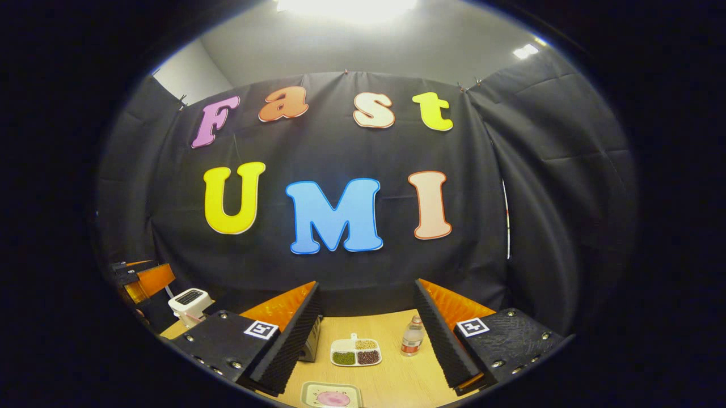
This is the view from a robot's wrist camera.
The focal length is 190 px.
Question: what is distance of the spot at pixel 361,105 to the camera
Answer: 67.9 cm

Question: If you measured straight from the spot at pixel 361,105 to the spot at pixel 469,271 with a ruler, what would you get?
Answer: 97.8 cm

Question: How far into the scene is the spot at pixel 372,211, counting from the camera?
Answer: 64.6 cm

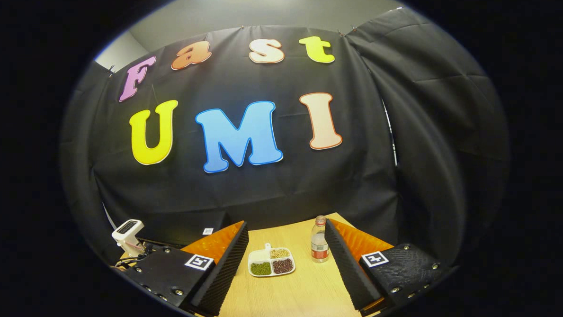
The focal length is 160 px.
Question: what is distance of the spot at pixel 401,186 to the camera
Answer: 65.9 cm

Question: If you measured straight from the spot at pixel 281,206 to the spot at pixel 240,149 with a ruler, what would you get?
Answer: 33.2 cm

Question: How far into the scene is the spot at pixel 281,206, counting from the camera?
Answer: 64.1 cm

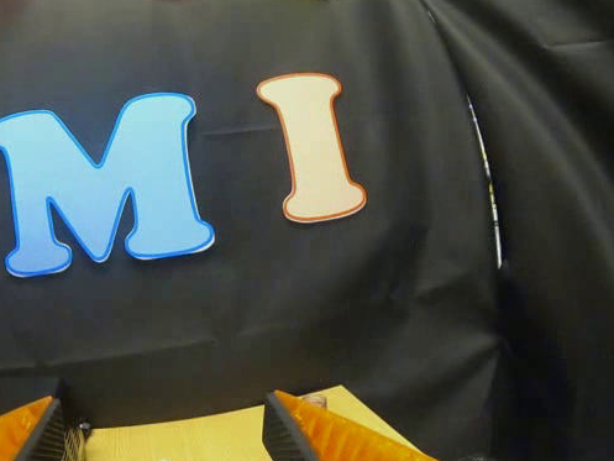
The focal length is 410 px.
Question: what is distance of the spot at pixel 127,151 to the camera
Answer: 54.2 cm

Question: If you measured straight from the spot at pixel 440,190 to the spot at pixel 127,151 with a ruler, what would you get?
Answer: 60.7 cm

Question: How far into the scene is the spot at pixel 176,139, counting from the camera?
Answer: 57.7 cm

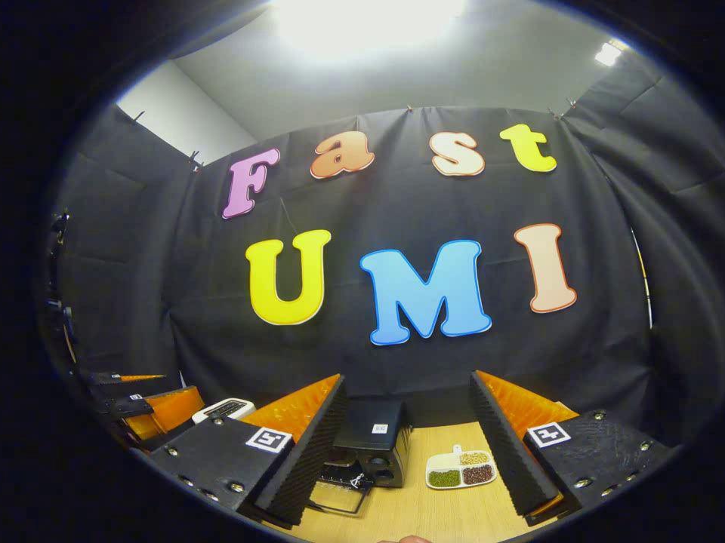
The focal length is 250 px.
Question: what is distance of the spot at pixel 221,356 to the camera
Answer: 71.3 cm

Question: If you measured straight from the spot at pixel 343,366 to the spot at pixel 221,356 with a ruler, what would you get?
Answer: 46.4 cm

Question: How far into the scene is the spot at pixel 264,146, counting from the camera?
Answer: 89.5 cm

